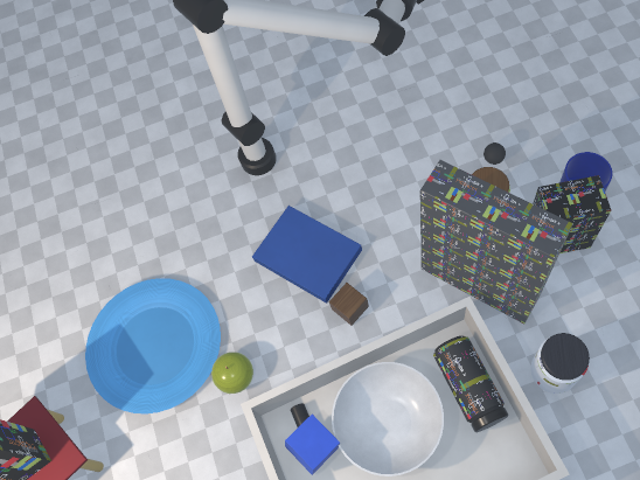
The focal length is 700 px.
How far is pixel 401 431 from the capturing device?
1.113 meters

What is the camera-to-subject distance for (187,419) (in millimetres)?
1177

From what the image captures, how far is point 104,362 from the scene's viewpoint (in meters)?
1.226

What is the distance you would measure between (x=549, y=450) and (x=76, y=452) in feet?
2.327

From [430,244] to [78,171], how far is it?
73.2 centimetres

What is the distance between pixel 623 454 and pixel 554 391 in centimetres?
13.6

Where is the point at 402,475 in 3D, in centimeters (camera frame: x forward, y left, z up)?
(109.1, -12.9, -36.9)

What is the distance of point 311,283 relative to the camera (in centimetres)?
121.5

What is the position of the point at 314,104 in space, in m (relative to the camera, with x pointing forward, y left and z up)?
(1.392, 0.010, 0.269)

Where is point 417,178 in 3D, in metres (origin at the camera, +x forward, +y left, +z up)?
(1.296, -0.181, 0.115)

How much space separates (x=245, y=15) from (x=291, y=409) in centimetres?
61.0

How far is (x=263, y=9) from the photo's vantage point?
1.005 meters

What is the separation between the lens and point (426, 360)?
1157 millimetres

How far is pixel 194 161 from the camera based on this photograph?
54.20 inches

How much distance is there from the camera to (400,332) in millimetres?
1108

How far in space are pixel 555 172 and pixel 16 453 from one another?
0.986 metres

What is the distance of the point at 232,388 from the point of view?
1139mm
